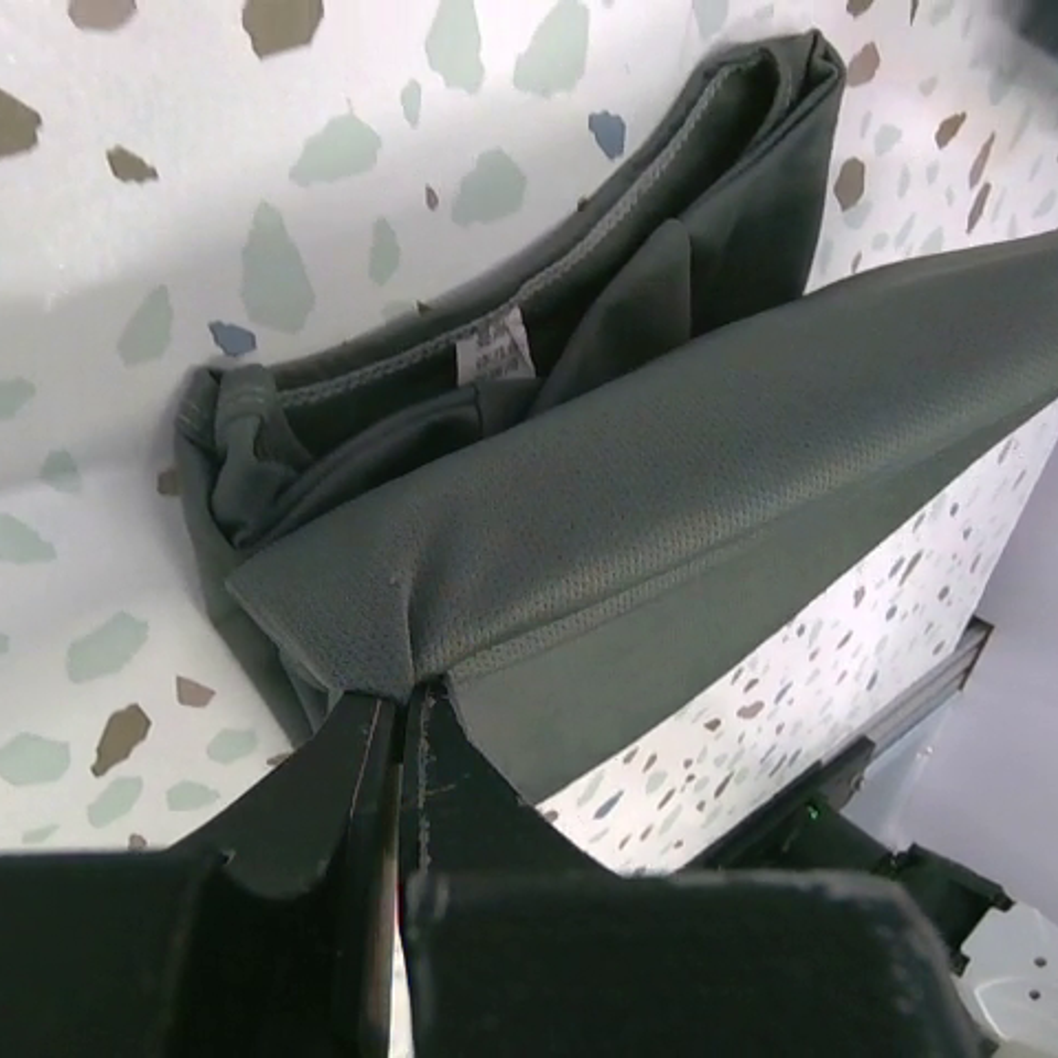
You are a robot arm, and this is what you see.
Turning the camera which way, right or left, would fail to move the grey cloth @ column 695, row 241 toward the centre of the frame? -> left
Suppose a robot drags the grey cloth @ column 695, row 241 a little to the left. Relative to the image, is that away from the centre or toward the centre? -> toward the centre
